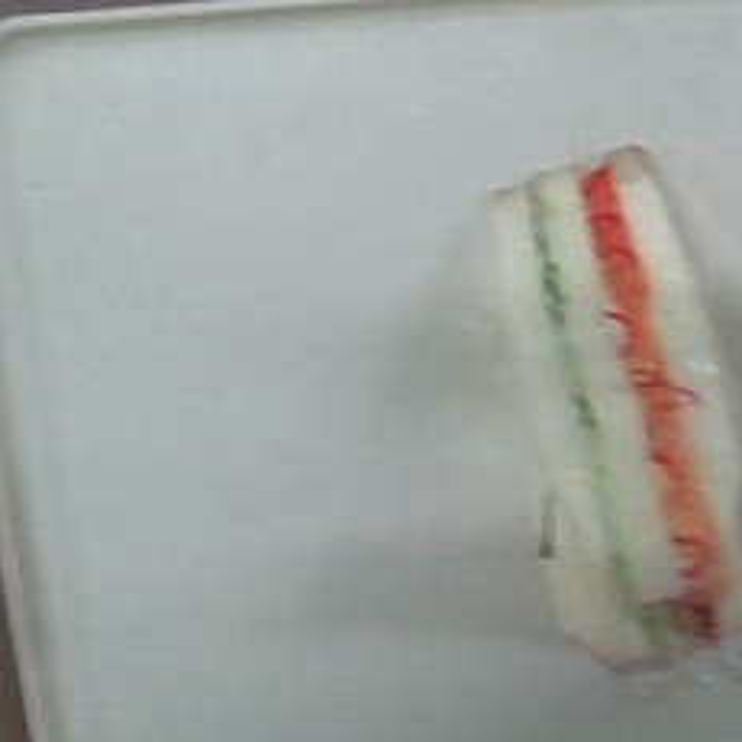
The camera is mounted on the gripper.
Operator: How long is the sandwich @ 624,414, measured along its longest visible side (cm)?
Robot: 14.2 cm
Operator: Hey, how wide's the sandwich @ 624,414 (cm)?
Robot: 5.2 cm
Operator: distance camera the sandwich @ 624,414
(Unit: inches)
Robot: 12.7 in
